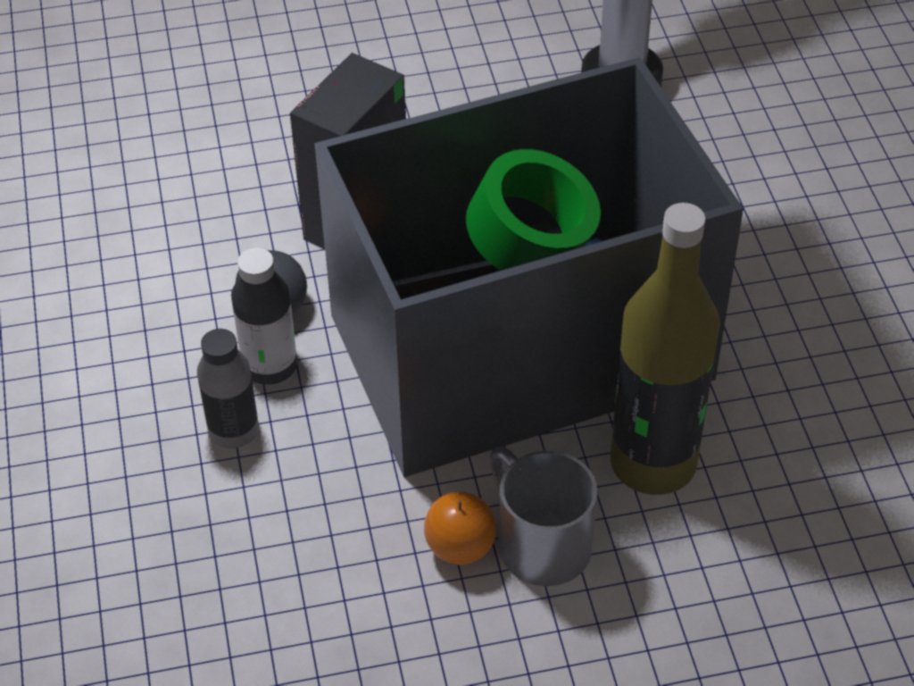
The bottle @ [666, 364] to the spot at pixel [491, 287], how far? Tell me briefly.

A string stretched from the bottle @ [666, 364] to the spot at pixel [491, 287] would measure 0.15 metres.

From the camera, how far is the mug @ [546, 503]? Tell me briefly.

The distance between the lens and the mug @ [546, 503] is 1.50 metres.

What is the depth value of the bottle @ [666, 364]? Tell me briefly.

In this image, the depth of the bottle @ [666, 364] is roughly 1.38 metres.

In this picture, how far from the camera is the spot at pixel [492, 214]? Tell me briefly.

The spot at pixel [492, 214] lies at roughly 1.47 metres from the camera.

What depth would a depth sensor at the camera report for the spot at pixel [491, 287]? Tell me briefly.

The spot at pixel [491, 287] has a depth from the camera of 1.39 metres.

